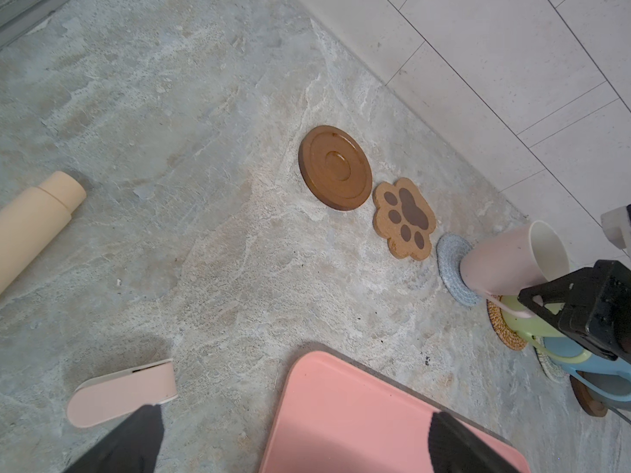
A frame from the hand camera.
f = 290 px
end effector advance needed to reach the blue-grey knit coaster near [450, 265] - 31.6 cm.
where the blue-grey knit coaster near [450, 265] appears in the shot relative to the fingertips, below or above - Above.
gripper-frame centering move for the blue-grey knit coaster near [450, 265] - 22.7 cm to the right, 13.0 cm down.
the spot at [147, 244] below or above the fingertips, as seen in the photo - Above.
